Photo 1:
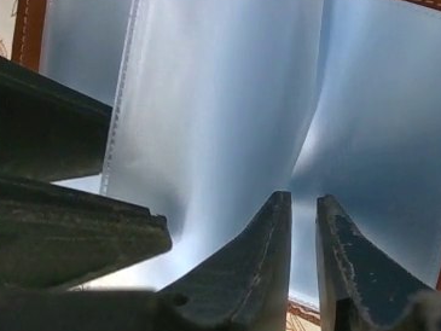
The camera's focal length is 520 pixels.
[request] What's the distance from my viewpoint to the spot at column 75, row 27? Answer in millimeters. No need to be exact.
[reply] Approx. 173 mm.
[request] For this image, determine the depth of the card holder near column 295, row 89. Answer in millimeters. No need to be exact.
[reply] Approx. 133 mm.
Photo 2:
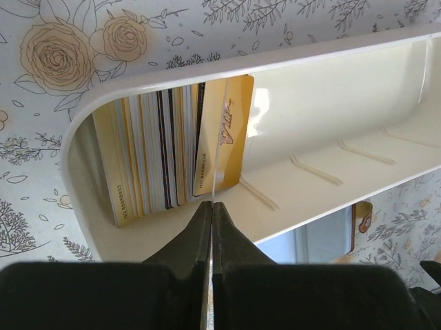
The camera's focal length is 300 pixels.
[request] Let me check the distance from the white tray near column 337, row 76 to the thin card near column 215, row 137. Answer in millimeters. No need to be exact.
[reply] Approx. 129 mm.
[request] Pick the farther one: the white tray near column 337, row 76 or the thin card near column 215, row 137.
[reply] The white tray.
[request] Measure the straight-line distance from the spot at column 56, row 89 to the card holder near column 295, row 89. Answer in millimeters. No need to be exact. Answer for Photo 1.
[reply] Approx. 60 mm.
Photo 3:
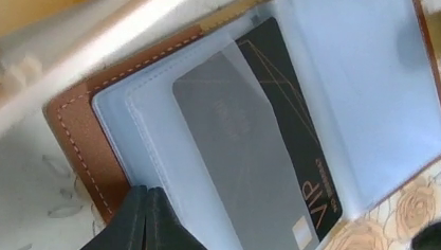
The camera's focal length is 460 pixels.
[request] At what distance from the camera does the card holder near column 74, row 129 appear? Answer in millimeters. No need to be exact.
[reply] Approx. 135 mm.
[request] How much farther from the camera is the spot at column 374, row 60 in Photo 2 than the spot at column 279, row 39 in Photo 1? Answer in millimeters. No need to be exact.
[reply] 142 mm.
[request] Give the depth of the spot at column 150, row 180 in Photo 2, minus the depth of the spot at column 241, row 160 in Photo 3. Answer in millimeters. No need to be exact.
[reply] 30 mm.
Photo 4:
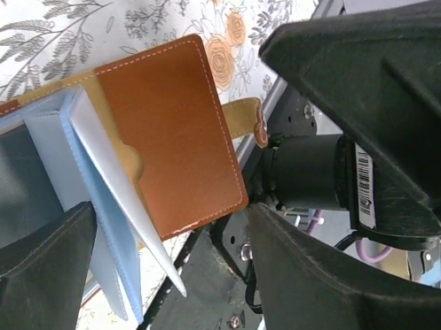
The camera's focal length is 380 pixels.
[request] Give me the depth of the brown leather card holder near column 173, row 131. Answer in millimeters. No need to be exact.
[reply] Approx. 198 mm.
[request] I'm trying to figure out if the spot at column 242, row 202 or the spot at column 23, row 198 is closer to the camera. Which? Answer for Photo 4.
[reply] The spot at column 23, row 198.
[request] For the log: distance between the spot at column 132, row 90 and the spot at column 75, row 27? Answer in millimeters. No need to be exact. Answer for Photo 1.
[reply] Approx. 56 mm.
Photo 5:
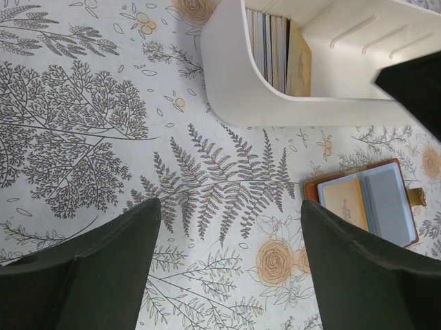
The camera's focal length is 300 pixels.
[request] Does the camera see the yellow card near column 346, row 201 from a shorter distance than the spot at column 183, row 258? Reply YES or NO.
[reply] NO.
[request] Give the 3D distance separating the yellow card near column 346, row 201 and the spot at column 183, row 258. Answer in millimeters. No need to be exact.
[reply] Approx. 172 mm.
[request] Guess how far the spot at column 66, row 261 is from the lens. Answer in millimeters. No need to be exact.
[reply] Approx. 74 mm.
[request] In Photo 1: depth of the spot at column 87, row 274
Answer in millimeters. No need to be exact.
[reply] Approx. 129 mm.
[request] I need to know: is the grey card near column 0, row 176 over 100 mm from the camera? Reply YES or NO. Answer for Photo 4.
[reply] YES.
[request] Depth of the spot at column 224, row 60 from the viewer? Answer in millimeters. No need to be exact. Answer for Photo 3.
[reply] Approx. 154 mm.
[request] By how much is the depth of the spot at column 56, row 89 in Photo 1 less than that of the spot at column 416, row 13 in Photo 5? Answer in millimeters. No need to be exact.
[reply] 146 mm.
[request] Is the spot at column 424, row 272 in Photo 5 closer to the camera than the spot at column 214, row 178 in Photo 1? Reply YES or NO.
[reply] YES.
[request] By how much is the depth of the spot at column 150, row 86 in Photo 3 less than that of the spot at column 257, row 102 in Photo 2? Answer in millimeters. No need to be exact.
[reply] 91 mm.
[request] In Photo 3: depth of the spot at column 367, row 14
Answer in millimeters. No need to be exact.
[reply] Approx. 183 mm.
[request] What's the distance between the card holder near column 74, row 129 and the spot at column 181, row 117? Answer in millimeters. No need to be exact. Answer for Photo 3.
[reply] Approx. 34 mm.
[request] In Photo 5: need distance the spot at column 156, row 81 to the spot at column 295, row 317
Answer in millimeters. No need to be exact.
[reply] Approx. 234 mm.
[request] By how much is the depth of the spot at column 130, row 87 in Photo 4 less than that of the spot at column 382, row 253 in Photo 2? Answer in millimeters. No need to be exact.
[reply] 200 mm.
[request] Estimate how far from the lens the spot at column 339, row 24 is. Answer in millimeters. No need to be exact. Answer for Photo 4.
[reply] Approx. 115 mm.
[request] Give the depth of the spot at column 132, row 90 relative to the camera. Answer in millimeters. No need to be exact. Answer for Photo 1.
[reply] Approx. 129 mm.
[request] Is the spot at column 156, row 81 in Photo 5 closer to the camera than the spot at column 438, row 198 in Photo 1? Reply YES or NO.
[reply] NO.
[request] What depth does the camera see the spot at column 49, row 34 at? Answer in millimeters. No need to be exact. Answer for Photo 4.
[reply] Approx. 175 mm.
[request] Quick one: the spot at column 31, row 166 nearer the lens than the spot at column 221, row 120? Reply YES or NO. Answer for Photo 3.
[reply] YES.
